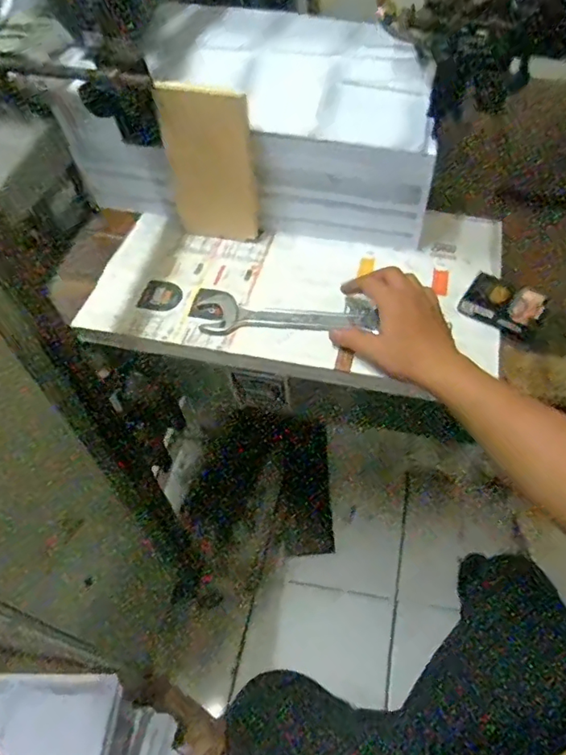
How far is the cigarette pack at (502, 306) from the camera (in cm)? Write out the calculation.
Edge pixels: (467, 288), (540, 323)
Physical size ≈ 9.5 cm
Apparent size = √((540 − 467)² + (323 − 288)²) = 81 px
Focal length ≈ 530 px
Depth = focal length × physical size / apparent size = 530 × 9.5 / 81 = 62.2 cm
